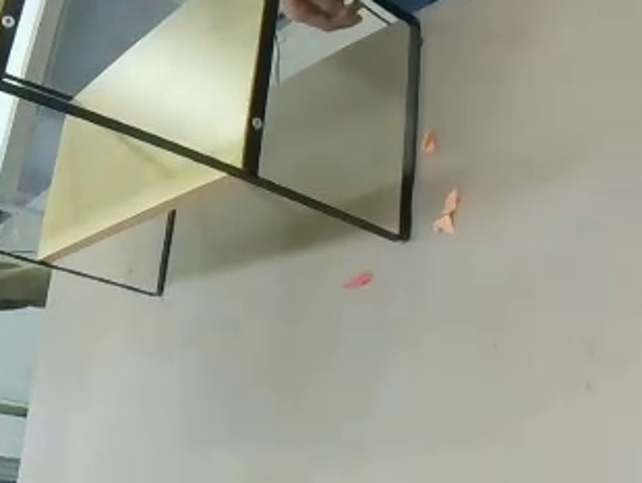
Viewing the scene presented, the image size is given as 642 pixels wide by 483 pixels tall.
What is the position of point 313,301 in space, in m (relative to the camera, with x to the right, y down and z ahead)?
(-0.006, 0.052, 0.651)

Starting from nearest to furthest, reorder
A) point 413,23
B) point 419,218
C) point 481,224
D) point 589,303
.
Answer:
point 589,303, point 481,224, point 419,218, point 413,23

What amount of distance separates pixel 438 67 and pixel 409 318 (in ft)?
0.694

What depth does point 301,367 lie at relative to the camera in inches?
25.14

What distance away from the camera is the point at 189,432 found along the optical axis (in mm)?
748

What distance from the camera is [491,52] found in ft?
1.865

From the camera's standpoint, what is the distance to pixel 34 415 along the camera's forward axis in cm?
110.5

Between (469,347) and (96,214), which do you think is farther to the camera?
(96,214)

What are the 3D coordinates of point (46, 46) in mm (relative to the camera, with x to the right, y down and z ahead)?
(-816, -614, 2117)

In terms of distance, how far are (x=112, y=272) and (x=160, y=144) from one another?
583 millimetres

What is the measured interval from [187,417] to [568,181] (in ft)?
1.535

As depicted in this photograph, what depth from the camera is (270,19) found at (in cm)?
52.3

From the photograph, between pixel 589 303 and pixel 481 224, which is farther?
pixel 481 224

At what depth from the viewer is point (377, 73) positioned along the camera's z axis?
0.669 metres

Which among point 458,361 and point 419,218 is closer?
point 458,361

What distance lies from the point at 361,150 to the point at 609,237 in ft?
0.882

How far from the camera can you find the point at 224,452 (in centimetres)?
69.1

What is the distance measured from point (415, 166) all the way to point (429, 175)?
20 millimetres

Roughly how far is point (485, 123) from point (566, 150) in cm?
8.1

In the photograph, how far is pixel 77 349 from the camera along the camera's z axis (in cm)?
103.7

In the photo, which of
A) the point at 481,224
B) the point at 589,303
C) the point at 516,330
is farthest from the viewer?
the point at 481,224

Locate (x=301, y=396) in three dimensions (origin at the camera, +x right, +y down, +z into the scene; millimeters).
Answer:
(-16, 133, 628)

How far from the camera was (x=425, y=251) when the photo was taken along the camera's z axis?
56.7cm
